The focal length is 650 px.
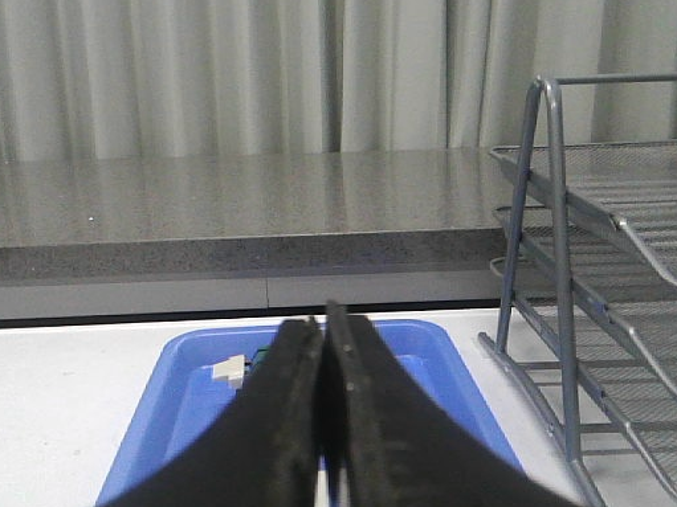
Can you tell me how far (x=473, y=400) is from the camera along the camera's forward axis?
0.509 metres

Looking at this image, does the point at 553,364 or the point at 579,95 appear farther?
the point at 579,95

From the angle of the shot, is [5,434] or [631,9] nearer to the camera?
[5,434]

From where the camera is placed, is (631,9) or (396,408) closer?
(396,408)

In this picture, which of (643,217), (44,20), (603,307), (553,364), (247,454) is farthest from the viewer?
(44,20)

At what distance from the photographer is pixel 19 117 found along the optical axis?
3.978 feet

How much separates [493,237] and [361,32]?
62.9 cm

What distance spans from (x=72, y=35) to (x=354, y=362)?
127.3cm

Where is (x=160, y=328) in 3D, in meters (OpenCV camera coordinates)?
(-0.195, 0.082, 0.716)

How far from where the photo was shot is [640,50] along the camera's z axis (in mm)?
1265

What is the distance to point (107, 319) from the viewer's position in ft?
2.444

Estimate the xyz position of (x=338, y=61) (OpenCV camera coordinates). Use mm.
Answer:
(0, -365, 1216)

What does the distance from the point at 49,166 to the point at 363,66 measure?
61.7cm

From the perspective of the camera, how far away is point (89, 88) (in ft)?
3.939

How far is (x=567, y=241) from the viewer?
17.57 inches

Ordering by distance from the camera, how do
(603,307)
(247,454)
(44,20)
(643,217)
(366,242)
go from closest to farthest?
(247,454), (603,307), (643,217), (366,242), (44,20)

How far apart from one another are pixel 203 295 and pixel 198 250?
5.7cm

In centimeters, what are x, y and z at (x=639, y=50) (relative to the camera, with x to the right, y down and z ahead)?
(58.6, -39.6, 126.6)

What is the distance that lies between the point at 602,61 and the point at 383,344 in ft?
4.273

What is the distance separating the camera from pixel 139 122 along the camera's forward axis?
1.256 m

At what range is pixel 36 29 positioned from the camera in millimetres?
1186

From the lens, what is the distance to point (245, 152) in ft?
4.073

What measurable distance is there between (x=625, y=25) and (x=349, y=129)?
22.83 inches
